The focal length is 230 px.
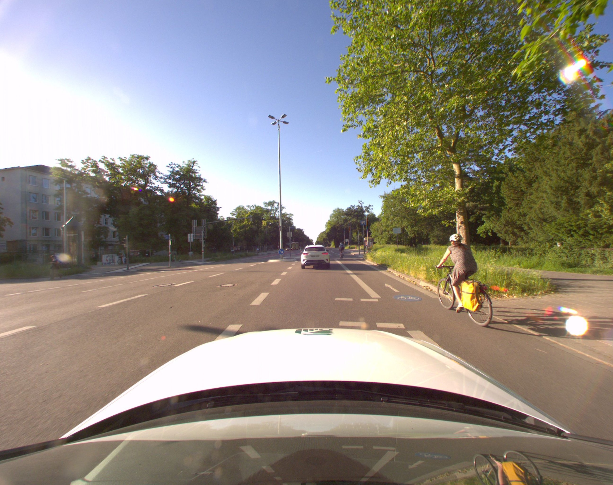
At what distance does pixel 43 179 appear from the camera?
45.2 m

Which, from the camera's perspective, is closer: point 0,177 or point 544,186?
point 544,186

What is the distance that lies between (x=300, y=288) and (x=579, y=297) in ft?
24.0

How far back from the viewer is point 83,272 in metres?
21.6

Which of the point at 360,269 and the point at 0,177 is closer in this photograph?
the point at 360,269

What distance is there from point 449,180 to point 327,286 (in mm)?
8695

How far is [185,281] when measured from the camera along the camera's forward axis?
10.3 meters

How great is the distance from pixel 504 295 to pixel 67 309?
11.5m

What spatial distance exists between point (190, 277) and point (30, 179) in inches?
2282

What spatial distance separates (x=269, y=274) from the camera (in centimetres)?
1179

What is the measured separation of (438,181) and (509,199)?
31.3 m

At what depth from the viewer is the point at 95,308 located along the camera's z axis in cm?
569

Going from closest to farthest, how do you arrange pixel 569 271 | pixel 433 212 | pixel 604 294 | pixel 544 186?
pixel 604 294
pixel 433 212
pixel 569 271
pixel 544 186

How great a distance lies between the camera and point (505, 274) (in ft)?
26.5

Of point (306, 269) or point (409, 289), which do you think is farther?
point (306, 269)

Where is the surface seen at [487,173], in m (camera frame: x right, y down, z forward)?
(8.00, -3.00, 10.37)

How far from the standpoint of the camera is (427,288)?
7.61 m

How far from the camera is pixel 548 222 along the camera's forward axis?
81.8 ft

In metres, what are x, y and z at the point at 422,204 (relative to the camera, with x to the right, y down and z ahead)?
(4.48, -1.47, 9.22)

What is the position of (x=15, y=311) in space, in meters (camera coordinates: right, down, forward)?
(-7.74, 1.81, 6.01)

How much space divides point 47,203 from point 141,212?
1111 inches

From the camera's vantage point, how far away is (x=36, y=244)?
144 feet

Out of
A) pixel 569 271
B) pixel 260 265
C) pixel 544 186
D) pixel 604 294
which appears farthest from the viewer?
pixel 544 186
